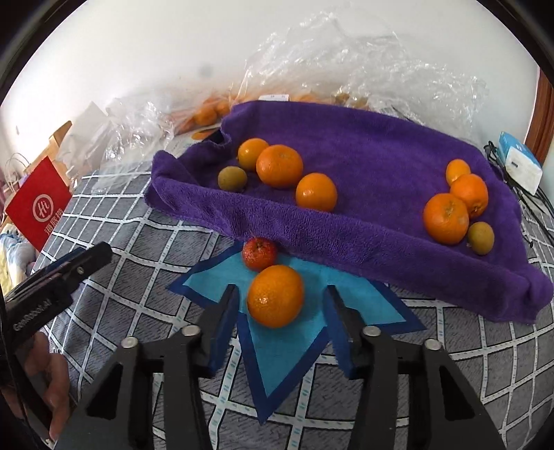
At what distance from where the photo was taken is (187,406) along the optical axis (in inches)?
1.55

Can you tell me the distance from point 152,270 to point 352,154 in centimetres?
22.5

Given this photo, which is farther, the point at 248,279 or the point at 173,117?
the point at 173,117

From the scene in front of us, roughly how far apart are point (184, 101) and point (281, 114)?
0.570 feet

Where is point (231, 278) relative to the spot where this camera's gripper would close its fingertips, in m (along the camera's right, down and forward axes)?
(-0.035, -0.008, 0.010)

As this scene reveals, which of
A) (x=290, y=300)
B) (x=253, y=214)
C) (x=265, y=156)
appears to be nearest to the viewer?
(x=290, y=300)

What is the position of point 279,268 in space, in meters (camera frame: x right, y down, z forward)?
(-0.001, 0.018, 0.116)

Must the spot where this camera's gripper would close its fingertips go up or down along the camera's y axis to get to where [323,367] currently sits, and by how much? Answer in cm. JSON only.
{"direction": "down", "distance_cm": 3.6}

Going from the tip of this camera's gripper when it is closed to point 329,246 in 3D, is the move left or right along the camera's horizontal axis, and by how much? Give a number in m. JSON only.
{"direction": "right", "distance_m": 0.028}

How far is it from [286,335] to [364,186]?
0.141m

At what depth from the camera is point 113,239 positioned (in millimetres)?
170

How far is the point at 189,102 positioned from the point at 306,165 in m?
0.241

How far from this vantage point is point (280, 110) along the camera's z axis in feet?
0.845

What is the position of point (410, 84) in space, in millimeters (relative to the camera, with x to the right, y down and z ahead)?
(204, -238, 226)

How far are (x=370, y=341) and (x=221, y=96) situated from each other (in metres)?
0.418

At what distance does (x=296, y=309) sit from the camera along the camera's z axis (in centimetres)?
10.7

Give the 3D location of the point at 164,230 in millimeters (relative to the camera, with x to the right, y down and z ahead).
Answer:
(-105, -5, 172)

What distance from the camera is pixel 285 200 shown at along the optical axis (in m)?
0.171

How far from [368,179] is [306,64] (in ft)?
0.817

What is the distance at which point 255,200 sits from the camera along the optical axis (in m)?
0.130

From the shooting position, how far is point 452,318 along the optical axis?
101mm

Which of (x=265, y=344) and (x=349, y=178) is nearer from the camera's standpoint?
(x=265, y=344)

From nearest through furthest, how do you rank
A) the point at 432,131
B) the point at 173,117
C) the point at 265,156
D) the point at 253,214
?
the point at 253,214
the point at 265,156
the point at 432,131
the point at 173,117

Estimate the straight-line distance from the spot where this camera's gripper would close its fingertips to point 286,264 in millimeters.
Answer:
22

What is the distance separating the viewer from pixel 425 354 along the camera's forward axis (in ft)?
0.187

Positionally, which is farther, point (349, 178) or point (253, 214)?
point (349, 178)

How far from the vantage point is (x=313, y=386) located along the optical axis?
3.65 inches
